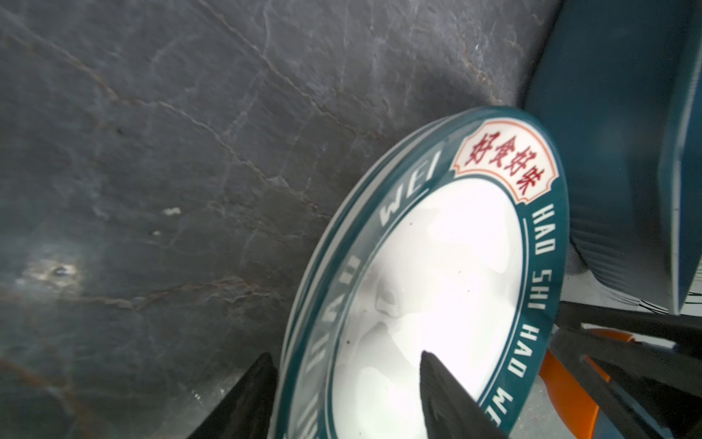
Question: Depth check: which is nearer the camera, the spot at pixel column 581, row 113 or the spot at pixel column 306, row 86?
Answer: The spot at pixel column 306, row 86

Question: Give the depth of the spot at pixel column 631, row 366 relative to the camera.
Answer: 123 millimeters

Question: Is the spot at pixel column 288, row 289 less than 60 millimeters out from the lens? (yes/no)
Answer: No

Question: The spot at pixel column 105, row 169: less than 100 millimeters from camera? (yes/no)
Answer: Yes

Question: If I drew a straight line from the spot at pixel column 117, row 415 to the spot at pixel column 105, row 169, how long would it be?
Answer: 74 millimeters

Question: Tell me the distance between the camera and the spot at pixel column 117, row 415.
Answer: 80 millimeters

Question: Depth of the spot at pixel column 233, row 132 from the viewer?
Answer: 82 millimeters

